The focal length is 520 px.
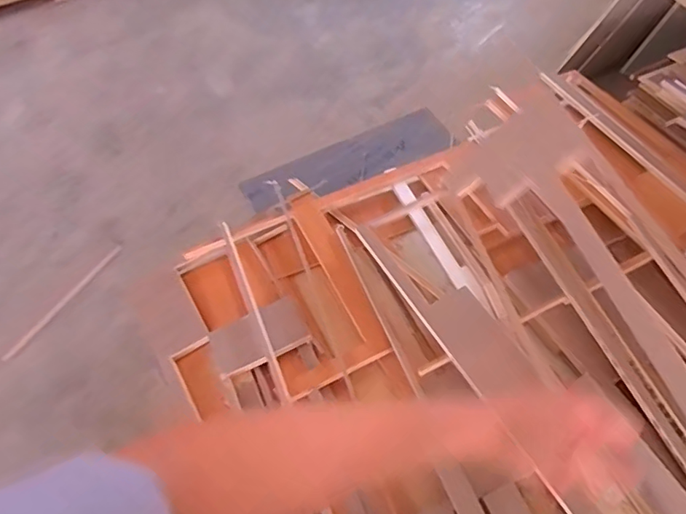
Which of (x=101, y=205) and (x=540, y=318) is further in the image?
(x=101, y=205)

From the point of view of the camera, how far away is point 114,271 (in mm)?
2111

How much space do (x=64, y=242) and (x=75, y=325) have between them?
43.1 centimetres

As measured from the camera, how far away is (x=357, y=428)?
13.86 inches

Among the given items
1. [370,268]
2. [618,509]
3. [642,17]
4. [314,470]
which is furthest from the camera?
[642,17]

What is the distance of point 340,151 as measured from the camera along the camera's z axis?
155.6 centimetres

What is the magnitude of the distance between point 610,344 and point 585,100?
0.850 metres

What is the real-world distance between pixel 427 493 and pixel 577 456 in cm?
28.6

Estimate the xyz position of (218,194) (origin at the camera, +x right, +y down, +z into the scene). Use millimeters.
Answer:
(-469, -241, 2131)

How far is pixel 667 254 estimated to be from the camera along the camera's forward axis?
104.4 centimetres

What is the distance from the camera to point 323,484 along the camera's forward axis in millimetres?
344

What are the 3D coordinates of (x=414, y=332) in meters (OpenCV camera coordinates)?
(0.153, 0.158, 1.067)

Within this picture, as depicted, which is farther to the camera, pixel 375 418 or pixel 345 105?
pixel 345 105

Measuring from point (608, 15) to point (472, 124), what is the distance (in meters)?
0.833

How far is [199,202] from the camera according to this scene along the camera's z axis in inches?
84.59

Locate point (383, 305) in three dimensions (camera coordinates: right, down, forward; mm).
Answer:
(93, 105, 1110)

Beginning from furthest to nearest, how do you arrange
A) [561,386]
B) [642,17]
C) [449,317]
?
1. [642,17]
2. [449,317]
3. [561,386]

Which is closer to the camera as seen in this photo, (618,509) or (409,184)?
(618,509)

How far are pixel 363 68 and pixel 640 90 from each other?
129.7 centimetres

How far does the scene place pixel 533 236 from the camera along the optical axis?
1.160 meters

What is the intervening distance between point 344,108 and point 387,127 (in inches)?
32.72

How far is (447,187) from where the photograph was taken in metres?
1.183

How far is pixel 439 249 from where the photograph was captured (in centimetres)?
122.1
